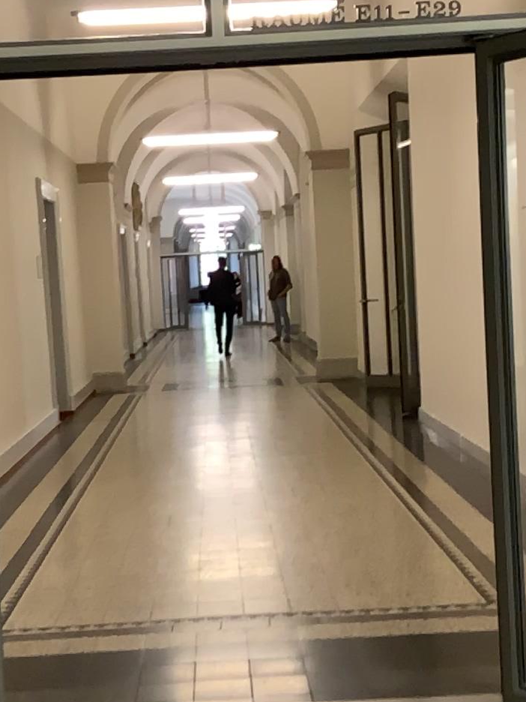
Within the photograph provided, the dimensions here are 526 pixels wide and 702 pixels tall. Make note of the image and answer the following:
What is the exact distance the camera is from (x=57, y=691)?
4186 millimetres

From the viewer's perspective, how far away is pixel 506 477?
3.83m

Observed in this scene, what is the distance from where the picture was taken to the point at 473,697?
3.94 m

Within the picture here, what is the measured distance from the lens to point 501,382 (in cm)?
383

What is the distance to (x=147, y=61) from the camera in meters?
3.78
